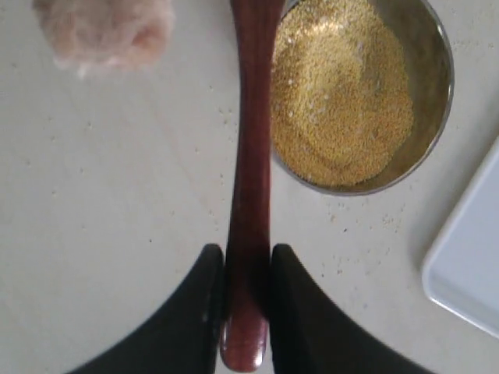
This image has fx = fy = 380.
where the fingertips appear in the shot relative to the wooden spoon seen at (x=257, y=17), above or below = Below.
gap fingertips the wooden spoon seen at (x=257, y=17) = 8 centimeters.
